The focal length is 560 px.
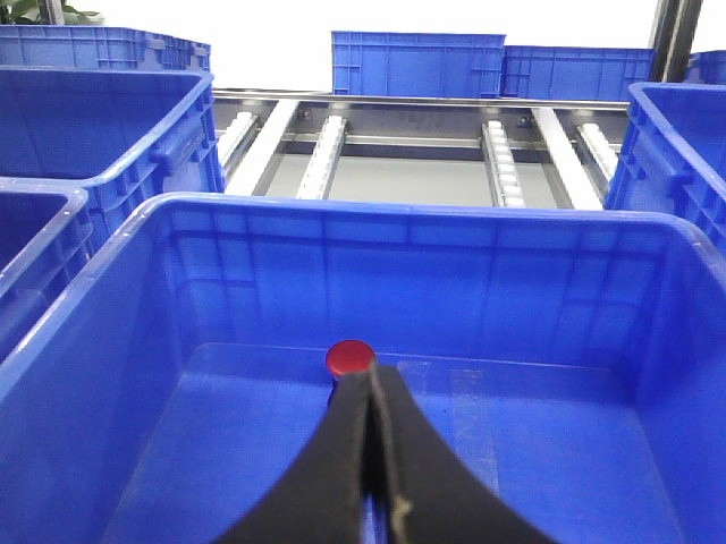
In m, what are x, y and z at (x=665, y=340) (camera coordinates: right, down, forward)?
(0.236, 0.063, 0.435)

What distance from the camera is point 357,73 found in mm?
1437

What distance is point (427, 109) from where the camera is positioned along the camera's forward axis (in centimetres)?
108.3

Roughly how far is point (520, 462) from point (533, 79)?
1524mm

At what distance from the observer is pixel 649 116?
0.625 meters

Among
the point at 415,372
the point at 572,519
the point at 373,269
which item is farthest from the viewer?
the point at 415,372

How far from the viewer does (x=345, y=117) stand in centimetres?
110.4

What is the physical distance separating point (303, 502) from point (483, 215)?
388 mm

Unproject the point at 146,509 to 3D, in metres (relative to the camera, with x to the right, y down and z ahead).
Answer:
(-0.153, 0.181, 0.407)

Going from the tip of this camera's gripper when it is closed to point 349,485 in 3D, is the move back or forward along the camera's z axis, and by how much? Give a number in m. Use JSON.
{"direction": "back", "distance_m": 0.043}

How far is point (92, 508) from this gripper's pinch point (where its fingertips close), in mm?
340

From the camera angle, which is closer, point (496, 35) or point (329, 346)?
point (329, 346)

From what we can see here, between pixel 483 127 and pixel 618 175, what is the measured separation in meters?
0.396

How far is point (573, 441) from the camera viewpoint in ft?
1.492

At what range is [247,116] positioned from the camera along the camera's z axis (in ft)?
3.553

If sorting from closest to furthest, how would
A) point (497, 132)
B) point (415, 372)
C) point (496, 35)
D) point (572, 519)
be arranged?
point (572, 519) → point (415, 372) → point (497, 132) → point (496, 35)

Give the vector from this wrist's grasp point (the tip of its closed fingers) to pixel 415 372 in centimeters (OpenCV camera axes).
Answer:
(4.9, 7.2, 39.7)

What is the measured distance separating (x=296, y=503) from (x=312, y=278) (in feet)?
1.376

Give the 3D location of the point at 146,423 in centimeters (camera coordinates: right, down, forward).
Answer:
(-17.0, 13.1, 45.0)

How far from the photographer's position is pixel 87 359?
1.187ft

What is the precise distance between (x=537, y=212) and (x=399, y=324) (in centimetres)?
15.6

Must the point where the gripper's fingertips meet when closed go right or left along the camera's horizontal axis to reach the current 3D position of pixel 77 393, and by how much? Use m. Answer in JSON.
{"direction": "left", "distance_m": 0.178}

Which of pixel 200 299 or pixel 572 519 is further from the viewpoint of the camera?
pixel 200 299

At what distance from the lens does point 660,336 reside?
44.2 centimetres

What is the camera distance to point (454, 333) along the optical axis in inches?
19.97

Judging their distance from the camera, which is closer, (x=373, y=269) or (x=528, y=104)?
(x=373, y=269)

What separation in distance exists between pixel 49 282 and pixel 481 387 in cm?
35.9
